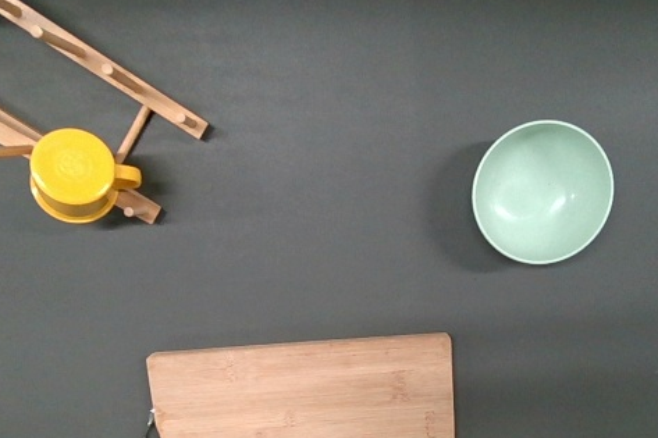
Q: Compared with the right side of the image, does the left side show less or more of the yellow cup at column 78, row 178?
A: more
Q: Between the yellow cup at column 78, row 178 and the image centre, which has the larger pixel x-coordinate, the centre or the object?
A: the centre
